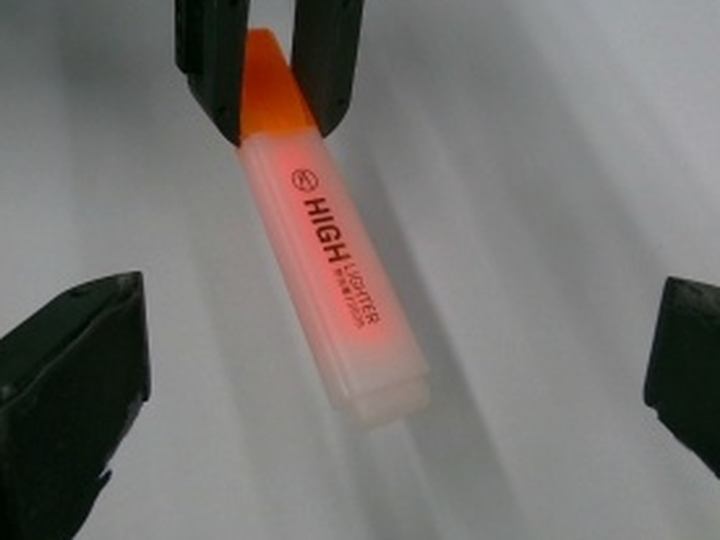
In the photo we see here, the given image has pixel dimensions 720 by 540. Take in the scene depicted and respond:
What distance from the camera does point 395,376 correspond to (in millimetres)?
134

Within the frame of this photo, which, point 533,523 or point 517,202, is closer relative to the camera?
point 533,523

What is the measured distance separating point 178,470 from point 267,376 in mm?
43

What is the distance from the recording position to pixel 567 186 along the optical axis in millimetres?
239

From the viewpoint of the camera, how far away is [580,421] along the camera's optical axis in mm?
202

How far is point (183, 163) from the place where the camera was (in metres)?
0.240

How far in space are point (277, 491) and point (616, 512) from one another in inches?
4.39

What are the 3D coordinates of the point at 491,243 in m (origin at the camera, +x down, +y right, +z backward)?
(-0.011, 0.052, -0.228)

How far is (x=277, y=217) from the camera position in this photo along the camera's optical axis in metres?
0.145

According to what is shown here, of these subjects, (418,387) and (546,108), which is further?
(546,108)

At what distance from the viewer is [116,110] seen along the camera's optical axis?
0.820 feet

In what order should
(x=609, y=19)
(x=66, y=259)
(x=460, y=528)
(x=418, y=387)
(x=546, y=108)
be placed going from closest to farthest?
(x=418, y=387) → (x=460, y=528) → (x=66, y=259) → (x=546, y=108) → (x=609, y=19)

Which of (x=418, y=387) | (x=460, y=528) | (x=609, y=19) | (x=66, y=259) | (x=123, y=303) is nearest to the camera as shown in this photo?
(x=123, y=303)

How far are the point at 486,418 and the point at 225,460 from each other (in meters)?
0.091

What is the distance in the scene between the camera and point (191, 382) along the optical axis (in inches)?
8.02

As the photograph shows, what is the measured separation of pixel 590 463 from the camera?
196mm

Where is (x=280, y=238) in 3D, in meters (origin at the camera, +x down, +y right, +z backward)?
(-0.008, -0.020, -0.144)

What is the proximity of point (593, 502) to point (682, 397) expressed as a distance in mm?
121

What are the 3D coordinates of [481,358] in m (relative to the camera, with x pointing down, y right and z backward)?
(0.032, 0.044, -0.209)

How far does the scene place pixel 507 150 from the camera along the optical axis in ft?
0.805

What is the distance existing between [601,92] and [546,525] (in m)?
0.185

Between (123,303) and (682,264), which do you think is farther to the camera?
(682,264)
